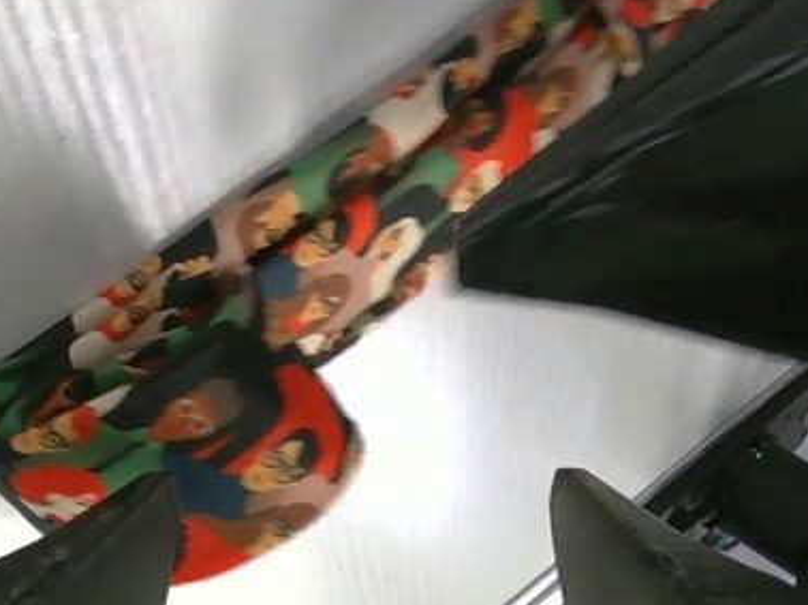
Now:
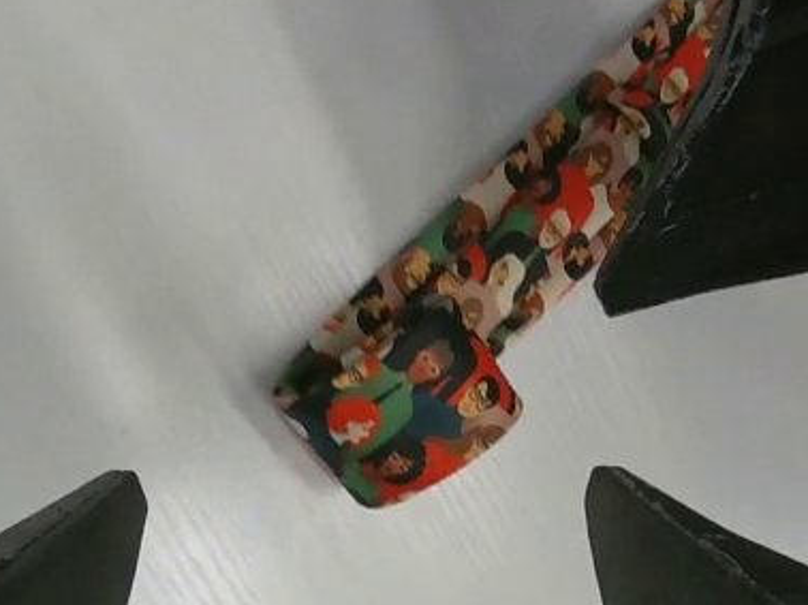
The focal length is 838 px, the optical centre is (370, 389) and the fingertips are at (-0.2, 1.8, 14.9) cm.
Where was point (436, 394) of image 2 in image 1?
[205, 458]
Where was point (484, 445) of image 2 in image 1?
[283, 534]
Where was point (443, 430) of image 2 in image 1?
[216, 507]
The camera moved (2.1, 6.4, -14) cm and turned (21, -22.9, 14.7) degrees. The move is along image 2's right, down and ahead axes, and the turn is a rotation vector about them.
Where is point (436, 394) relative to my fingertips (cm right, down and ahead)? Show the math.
Same point in image 1: (205, 458)
Lens distortion: small
Corrected for the turn = (205, 458) rotated by (-21, 22.9, -14.7) degrees = (615, 795)
Shift in y = 795 - 394 = 401 px
Pixels from centre = 795 - 389 = 406 px
Depth = (focal length × move down - pixels from centre × move ahead) / shift = (838 × 6.4 - 406 × (-14)) / 401 = (5363.2 - (-5684)) / 401 = 11047.2 / 401 = 27.5 cm
Right of the camera = (x - centre x) × depth / focal length = (436 - 370) × 27.5 / 838 = 2.2 cm
Down from the camera = (y - centre y) × depth / focal length = (394 - 389) × 27.5 / 838 = 0.2 cm
Offset = (right, down, depth) - fingertips = (2.2, 0.2, 27.5) - (-0.2, 1.8, 14.9) = (2.4, -1.6, 12.6) cm
If I closed now, would that point be between the fingertips? no
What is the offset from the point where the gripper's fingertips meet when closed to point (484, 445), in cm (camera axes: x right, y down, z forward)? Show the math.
Same point in image 1: (283, 534)
Lens distortion: small
Corrected for the turn = (283, 534) rotated by (-21, 22.9, -14.7) degrees = (735, 881)
Shift in y = 881 - 445 = 436 px
Pixels from centre = 881 - 389 = 492 px
Depth = (focal length × move down - pixels from centre × move ahead) / shift = (838 × 6.4 - 492 × (-14)) / 436 = (5363.2 - (-6888)) / 436 = 12251.2 / 436 = 28.1 cm
Right of the camera = (x - centre x) × depth / focal length = (484 - 370) × 28.1 / 838 = 3.8 cm
Down from the camera = (y - centre y) × depth / focal length = (445 - 389) × 28.1 / 838 = 1.9 cm
Offset = (right, down, depth) - fingertips = (3.8, 1.9, 28.1) - (-0.2, 1.8, 14.9) = (4.0, 0.1, 13.2) cm
If I closed now, would that point be between the fingertips? no
